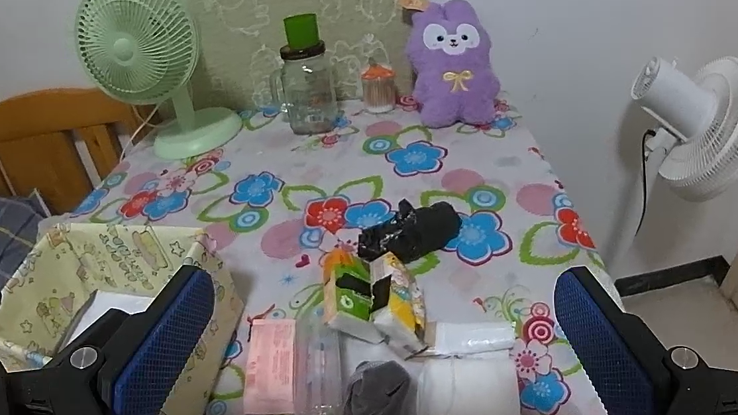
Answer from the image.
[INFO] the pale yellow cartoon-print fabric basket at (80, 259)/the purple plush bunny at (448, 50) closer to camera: pale yellow cartoon-print fabric basket
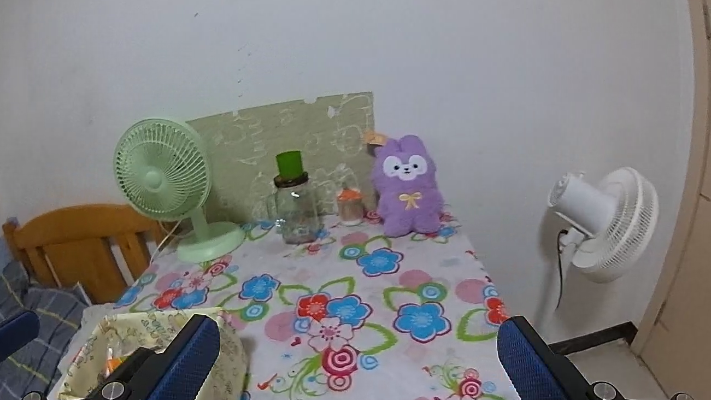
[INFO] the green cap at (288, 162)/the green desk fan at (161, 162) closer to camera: green desk fan
